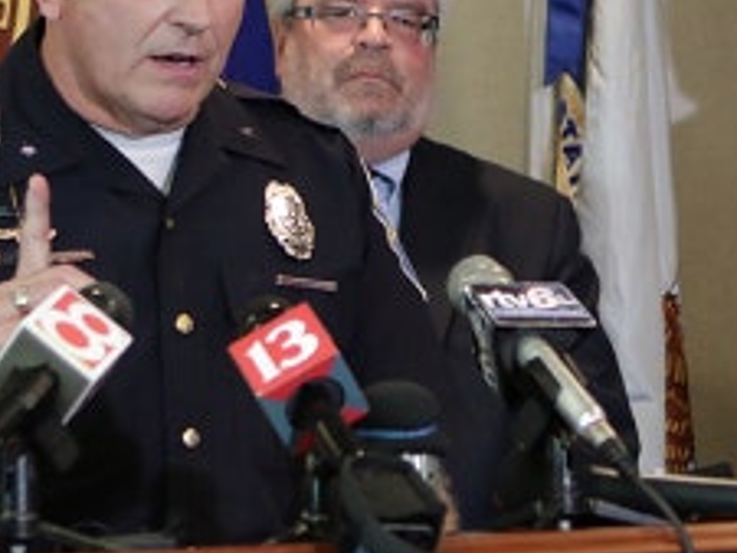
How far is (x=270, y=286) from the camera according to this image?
276cm

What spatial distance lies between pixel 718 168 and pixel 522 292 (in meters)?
2.79

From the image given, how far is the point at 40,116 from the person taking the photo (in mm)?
2732

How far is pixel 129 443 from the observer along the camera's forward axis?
8.61ft

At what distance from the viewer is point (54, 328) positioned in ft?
6.70

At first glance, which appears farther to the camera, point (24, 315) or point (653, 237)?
point (653, 237)

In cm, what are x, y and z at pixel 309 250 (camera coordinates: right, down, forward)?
(-6, -3, 281)

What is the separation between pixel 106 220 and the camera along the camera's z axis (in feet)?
8.89

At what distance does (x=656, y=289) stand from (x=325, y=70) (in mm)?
804

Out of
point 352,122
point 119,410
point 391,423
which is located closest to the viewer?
point 391,423

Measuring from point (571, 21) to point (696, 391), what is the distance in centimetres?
85

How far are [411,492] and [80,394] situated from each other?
0.26 metres

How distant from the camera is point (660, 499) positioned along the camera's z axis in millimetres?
2140

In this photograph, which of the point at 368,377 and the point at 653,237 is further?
the point at 653,237

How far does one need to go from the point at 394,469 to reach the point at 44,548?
0.28 meters

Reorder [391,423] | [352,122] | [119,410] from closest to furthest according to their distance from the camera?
[391,423] → [119,410] → [352,122]

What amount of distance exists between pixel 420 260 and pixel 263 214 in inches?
45.6

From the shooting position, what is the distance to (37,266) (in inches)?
97.1

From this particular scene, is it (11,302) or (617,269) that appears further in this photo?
(617,269)

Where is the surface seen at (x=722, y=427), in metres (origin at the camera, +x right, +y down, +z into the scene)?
(0.66, 0.28, 5.02)

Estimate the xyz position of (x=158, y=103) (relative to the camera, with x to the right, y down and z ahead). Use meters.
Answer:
(-0.21, -0.17, 2.68)

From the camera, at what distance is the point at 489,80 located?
16.2 ft

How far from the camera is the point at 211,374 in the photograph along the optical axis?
268 centimetres
